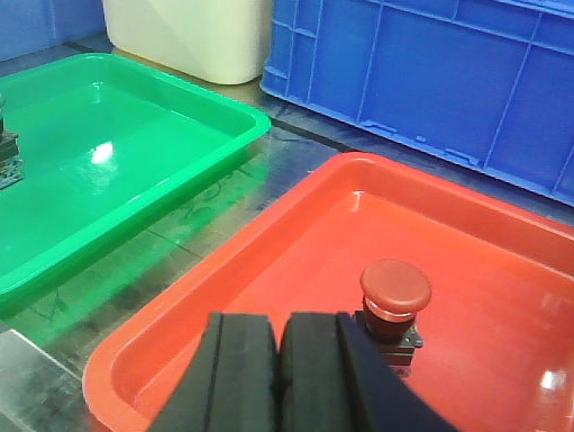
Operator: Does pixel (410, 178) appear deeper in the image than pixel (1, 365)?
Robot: Yes.
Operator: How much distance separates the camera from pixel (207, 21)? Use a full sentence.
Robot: The distance from the camera to pixel (207, 21) is 615 millimeters.
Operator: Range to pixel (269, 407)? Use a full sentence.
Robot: Relative to the camera, pixel (269, 407) sits at a depth of 84 millimeters.
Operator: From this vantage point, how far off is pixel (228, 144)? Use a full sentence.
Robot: The depth of pixel (228, 144) is 493 millimeters.
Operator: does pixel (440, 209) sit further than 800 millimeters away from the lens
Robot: No.
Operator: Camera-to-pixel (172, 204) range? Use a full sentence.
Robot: The depth at pixel (172, 204) is 452 millimeters.
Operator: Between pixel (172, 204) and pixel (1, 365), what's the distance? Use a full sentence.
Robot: The segment joining pixel (172, 204) and pixel (1, 365) has a length of 183 millimeters.
